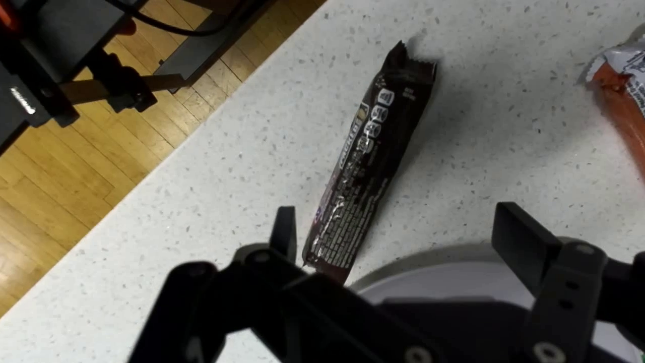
Q1. What's the camera depth reading for the spot at pixel (93,208)? Answer in inches.
A1. Around 46.6 inches.

Q2. What is the distance between the camera and the spot at pixel (509,324)? Answer in inches.
A2. Around 3.4 inches.

Q3. depth of the spot at pixel (87,146)
Answer in inches.
A3. Around 43.9 inches.

